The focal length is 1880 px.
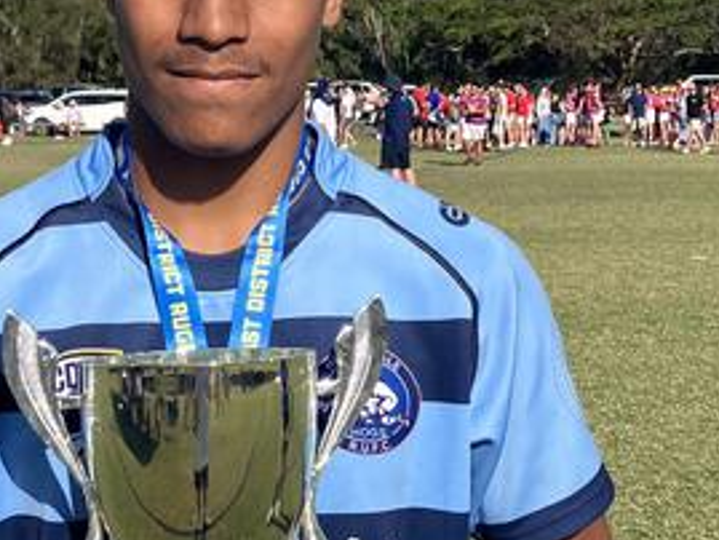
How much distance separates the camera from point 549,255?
58.7ft

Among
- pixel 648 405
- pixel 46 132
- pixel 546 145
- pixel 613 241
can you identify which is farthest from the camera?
pixel 46 132

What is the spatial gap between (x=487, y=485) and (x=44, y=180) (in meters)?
0.53

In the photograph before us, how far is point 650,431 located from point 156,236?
735 cm

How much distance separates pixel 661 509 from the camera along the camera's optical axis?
7.34 meters

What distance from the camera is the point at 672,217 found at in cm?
2289

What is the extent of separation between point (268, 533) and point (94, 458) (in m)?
0.16

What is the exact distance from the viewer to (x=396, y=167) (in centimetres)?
2604

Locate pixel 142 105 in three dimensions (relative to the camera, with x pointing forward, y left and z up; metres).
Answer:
(1.78, 0.20, 0.16)

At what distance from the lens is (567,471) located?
1.84 m

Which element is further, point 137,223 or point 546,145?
point 546,145

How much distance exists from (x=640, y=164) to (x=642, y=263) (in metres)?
22.3

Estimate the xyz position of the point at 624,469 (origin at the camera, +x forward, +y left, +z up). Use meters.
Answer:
(8.04, -1.12, -0.84)

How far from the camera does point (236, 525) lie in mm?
1570

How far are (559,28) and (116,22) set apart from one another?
6691 cm

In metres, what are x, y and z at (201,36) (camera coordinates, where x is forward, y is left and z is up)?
(1.70, 0.14, 0.21)

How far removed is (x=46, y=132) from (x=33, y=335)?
6226 centimetres

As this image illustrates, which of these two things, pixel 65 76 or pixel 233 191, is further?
pixel 65 76

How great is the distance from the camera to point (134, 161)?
1.83 metres

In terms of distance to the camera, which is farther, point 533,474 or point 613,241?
point 613,241

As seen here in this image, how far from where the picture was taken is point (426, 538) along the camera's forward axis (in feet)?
5.94

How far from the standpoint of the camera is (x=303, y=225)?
5.90 ft

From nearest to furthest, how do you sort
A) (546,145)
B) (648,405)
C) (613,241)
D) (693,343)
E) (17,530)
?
(17,530) → (648,405) → (693,343) → (613,241) → (546,145)
